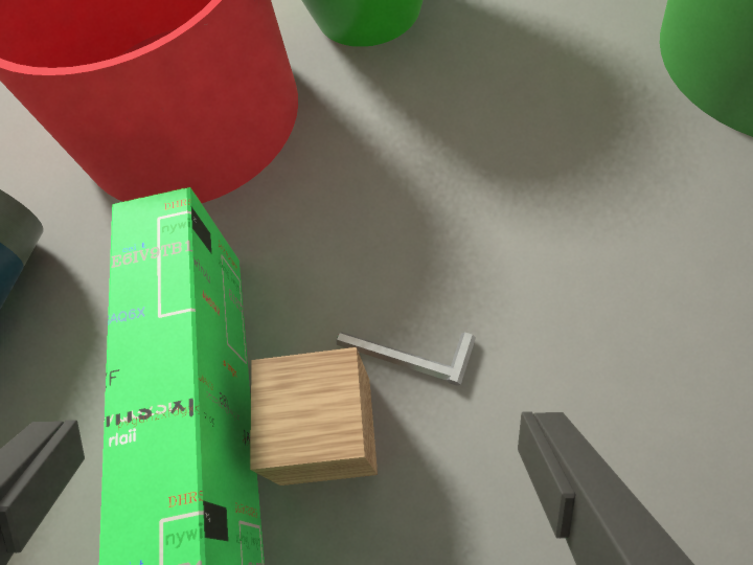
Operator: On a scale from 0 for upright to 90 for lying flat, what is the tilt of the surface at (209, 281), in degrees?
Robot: about 0°
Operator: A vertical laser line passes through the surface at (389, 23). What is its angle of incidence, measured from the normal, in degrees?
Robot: about 74°
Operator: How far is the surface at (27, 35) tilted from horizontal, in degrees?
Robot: about 89°
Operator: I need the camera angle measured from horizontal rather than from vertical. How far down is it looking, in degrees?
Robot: about 63°
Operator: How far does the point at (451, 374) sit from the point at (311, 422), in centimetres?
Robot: about 5 centimeters
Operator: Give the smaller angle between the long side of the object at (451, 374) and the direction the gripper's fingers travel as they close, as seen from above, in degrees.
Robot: about 22°
